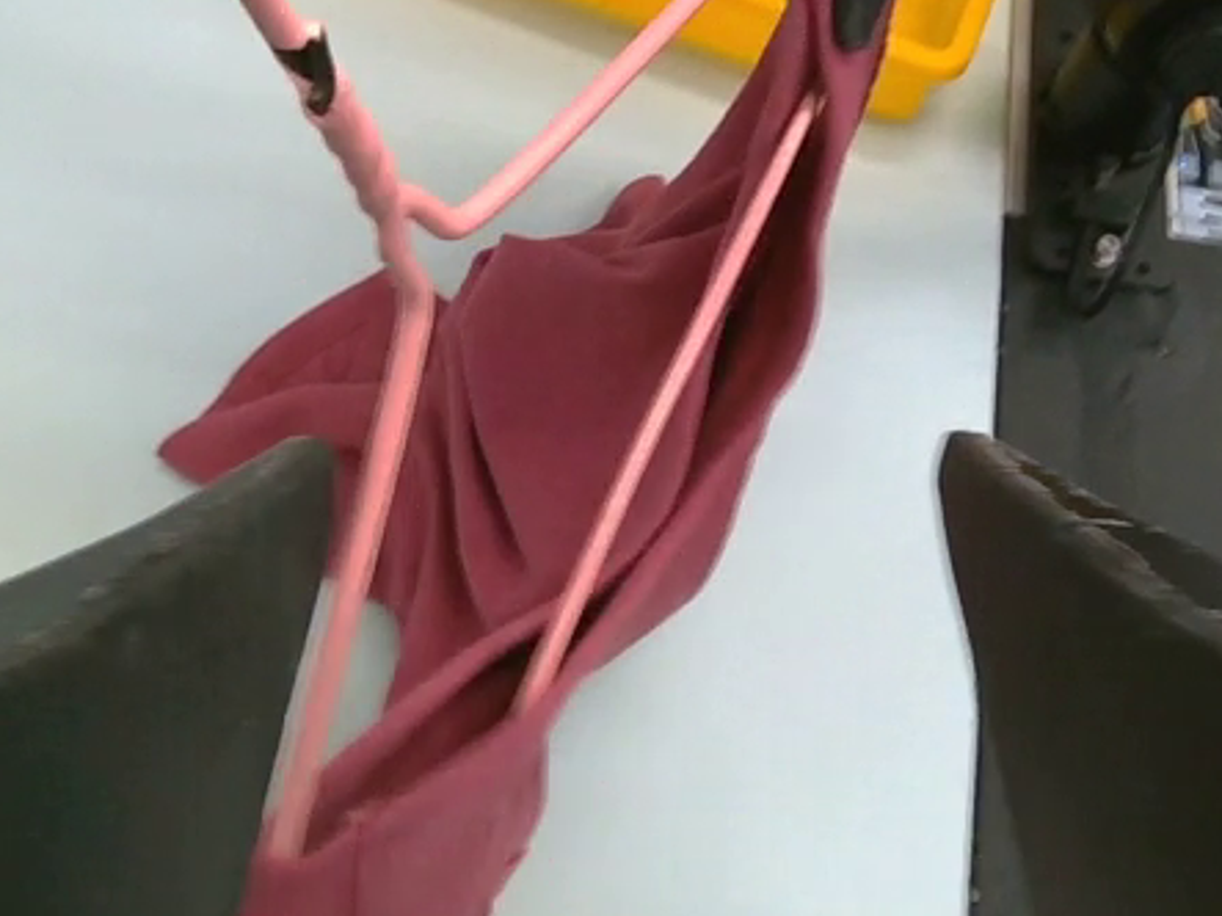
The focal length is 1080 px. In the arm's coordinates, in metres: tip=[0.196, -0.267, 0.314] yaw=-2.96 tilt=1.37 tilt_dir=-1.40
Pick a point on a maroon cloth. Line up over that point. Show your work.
Maroon cloth: at (561, 329)
Spot straight below the gripper: (608, 753)
Offset right in the picture ≈ -0.019 m
Offset up in the picture ≈ 0.139 m
Picture right, in the arm's axes = (cos(yaw), sin(yaw)) = (cos(-2.96), sin(-2.96)) = (-0.984, -0.181)
Picture up, in the arm's axes = (-sin(yaw), cos(yaw)) = (0.181, -0.984)
Move = offset right × picture right + offset up × picture up = -0.019 × (-0.984, -0.181) + 0.139 × (0.181, -0.984) = (0.044, -0.133) m
New position = tip + move = (0.196, -0.267) + (0.044, -0.133) = (0.240, -0.400) m
Length of the move = √(0.044² + (-0.133)²) = 0.140 m
Lined up to begin with (within 0.02 m)? 0.140 ≥ 0.02, so no
